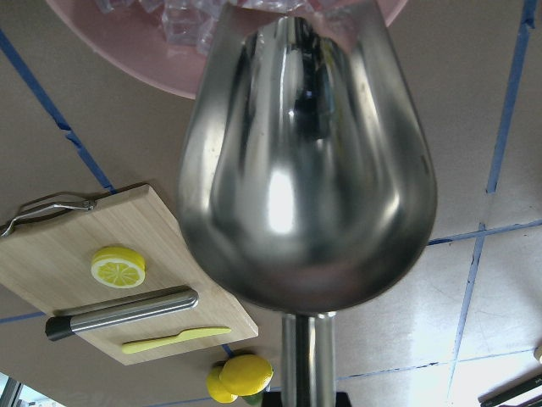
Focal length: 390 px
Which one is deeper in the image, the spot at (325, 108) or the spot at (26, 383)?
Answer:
the spot at (26, 383)
